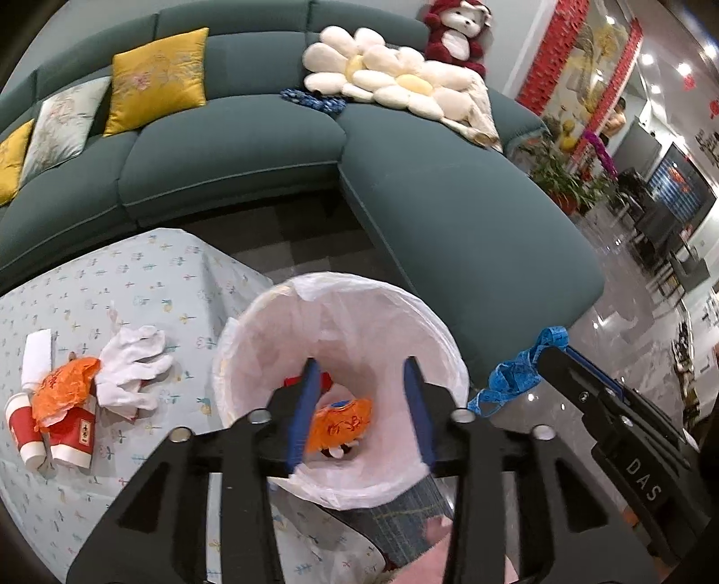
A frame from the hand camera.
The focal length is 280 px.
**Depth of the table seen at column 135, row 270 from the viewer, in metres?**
About 0.293 metres.

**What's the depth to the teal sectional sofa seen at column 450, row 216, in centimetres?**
About 57.0 centimetres.

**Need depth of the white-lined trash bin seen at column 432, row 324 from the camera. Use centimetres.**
About 31.7 centimetres.

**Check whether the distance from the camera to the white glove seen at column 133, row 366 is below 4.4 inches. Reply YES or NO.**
NO.

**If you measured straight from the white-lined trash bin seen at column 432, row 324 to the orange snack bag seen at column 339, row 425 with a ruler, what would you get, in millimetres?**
About 202 millimetres.

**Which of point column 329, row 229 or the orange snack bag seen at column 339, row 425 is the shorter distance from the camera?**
The orange snack bag seen at column 339, row 425.

